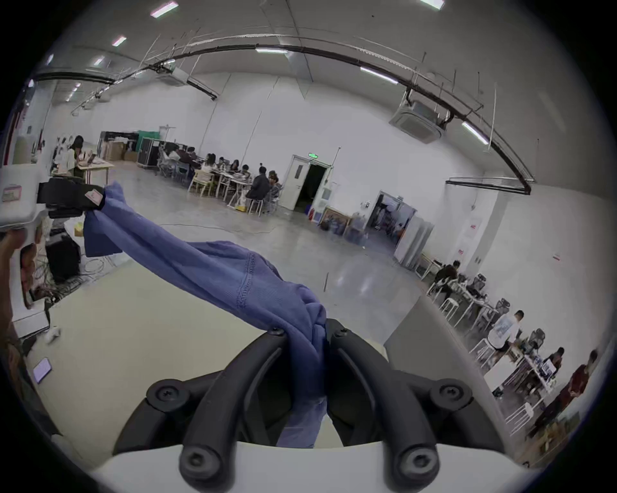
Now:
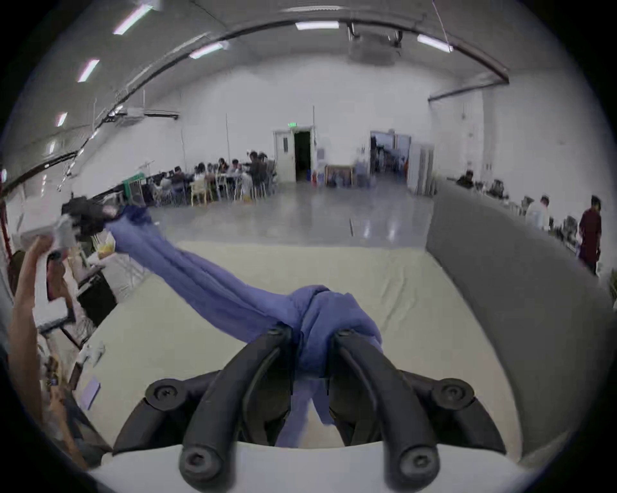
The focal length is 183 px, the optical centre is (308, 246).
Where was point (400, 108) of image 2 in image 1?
[417, 180]
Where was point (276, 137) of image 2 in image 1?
[293, 160]
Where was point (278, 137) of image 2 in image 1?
[295, 161]
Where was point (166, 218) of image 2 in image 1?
[159, 190]
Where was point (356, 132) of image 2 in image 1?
[367, 189]
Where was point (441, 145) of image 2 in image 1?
[441, 225]
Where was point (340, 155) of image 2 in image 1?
[343, 203]
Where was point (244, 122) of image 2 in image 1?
[271, 133]
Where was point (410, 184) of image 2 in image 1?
[398, 253]
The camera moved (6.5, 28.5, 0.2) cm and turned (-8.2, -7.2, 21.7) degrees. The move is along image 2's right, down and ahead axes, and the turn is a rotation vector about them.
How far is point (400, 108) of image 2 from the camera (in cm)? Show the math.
Match in image 1: (417, 180)
Lens distortion: too large to triangulate
Depth by eye ≈ 493.0 cm
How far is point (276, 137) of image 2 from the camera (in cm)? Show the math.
Match in image 1: (293, 160)
Lens distortion: too large to triangulate
Depth by eye ≈ 603.3 cm
